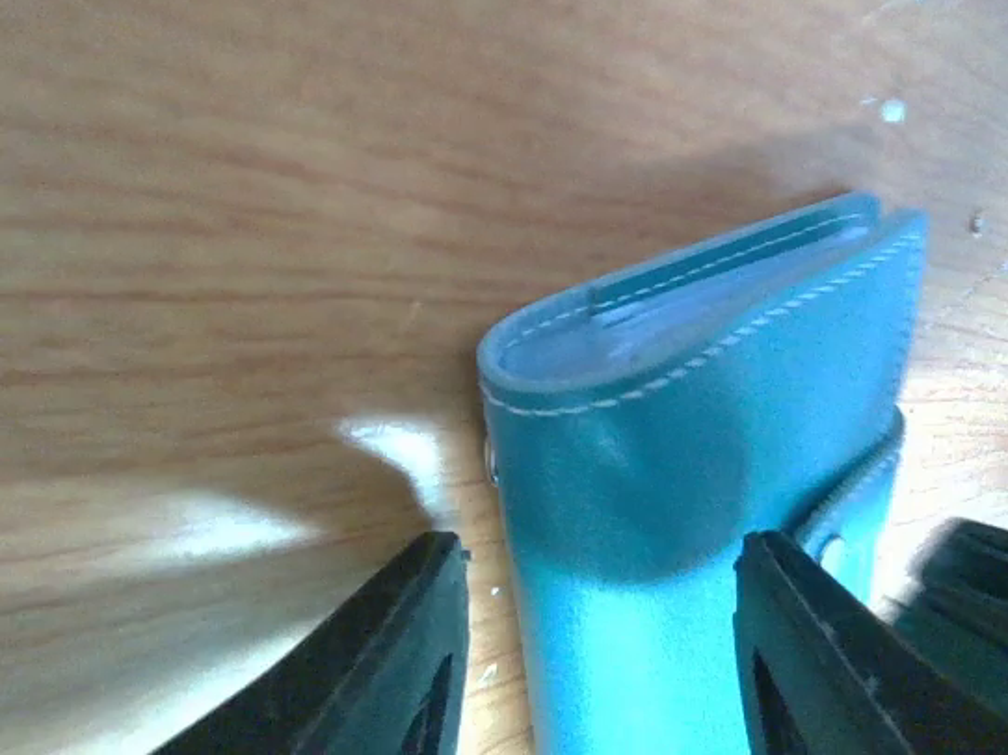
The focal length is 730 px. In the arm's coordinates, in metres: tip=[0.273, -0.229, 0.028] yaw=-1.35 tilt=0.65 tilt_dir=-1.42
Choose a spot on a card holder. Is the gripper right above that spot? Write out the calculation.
Card holder: at (716, 439)
Spot straight below the gripper: (599, 577)
Error right in the image ~ 0.014 m
Error up in the image ~ 0.019 m
Image right, in the arm's axes = (cos(yaw), sin(yaw)) = (cos(-1.35), sin(-1.35)) = (0.219, -0.976)
Image up, in the arm's axes = (-sin(yaw), cos(yaw)) = (0.976, 0.219)
Move = error right * image right + error up * image up = 0.014 * (0.219, -0.976) + 0.019 * (0.976, 0.219) = (0.022, -0.010) m
New position = tip + move = (0.273, -0.229) + (0.022, -0.010) = (0.295, -0.239) m
Distance to move = sqrt(0.022**2 + (-0.010)**2) = 0.024 m
Lined up (within 0.02 m)? 0.024 >= 0.02, so no
